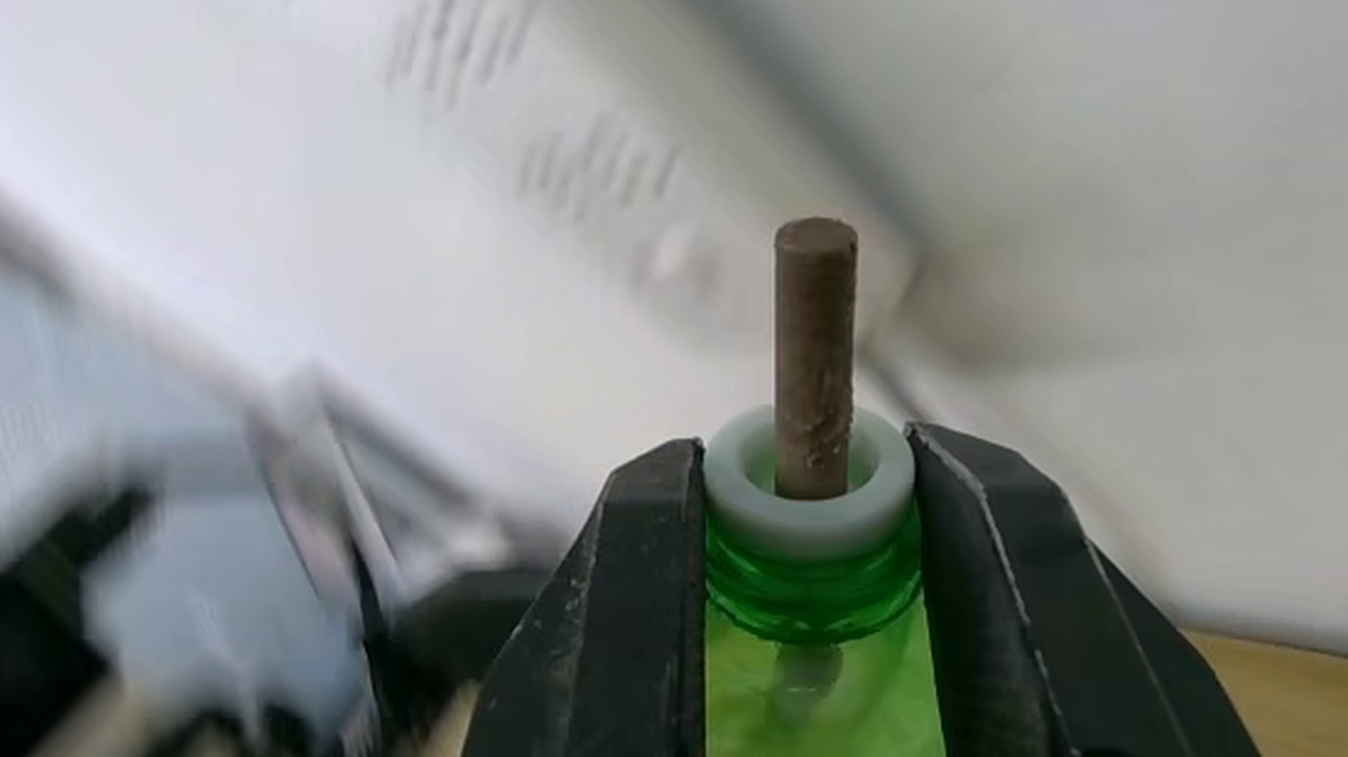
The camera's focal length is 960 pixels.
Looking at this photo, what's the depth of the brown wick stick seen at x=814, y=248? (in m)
About 0.080 metres from the camera.
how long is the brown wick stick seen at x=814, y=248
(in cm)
It's about 2.6 centimetres long.
